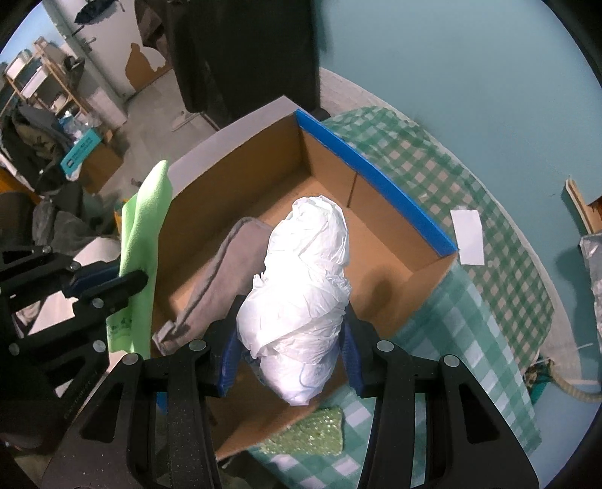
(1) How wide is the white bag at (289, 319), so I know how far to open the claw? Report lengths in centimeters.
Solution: 3.9
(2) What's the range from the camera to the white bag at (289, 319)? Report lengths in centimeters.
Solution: 8.2
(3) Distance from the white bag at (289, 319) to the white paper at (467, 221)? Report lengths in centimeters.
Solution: 76.8
